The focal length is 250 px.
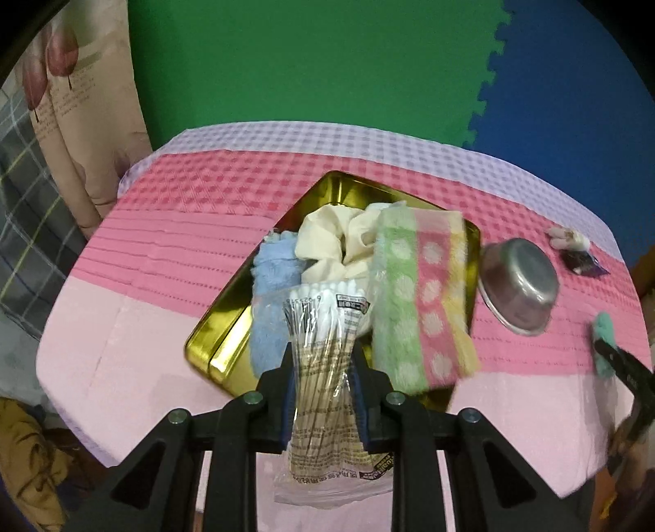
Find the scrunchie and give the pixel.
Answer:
(603, 326)

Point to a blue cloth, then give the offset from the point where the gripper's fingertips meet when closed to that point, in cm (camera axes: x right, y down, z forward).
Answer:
(274, 270), offset (-3.5, -4.2, 5.2)

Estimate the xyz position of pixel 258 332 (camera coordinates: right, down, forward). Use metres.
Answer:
(-0.046, 0.037, 0.174)

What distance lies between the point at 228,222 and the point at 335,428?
259 millimetres

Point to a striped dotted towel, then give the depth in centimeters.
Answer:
(422, 295), 15.6 centimeters

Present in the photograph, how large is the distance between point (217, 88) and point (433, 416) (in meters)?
0.615

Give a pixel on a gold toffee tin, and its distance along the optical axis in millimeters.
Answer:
(332,188), 264 millimeters

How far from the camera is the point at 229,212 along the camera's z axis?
29.2cm

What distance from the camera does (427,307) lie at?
0.153 metres

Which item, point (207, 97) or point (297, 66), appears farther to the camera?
point (207, 97)

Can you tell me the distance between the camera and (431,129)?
0.402 meters

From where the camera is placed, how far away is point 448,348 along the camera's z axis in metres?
0.140

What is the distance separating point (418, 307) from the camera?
153mm

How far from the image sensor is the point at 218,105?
42.2cm

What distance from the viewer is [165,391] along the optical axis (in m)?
0.176

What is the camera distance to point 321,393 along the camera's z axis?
10.0 cm

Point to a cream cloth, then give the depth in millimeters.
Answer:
[328, 242], 180 millimeters

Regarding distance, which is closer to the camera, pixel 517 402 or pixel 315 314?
pixel 315 314

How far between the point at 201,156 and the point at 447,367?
18.56 inches

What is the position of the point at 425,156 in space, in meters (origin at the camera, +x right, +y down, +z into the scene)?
(0.180, -0.218, 0.379)

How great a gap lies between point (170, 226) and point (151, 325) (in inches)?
5.46

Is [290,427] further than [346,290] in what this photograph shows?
No
